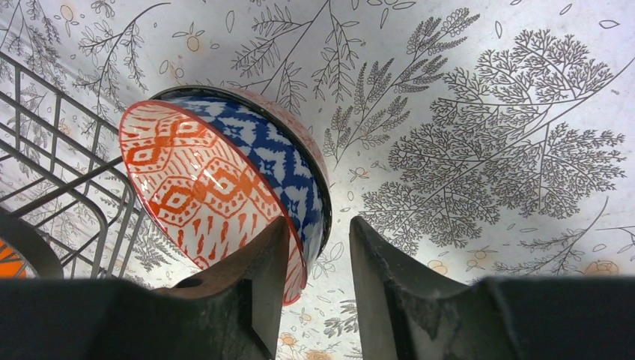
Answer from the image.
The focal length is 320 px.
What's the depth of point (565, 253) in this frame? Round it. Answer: around 19 cm
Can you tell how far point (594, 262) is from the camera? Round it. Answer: around 19 cm
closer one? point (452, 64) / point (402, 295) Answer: point (402, 295)
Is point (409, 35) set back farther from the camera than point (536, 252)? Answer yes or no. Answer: no
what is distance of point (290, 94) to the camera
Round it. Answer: around 19 cm
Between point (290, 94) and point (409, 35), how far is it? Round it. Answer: around 7 cm
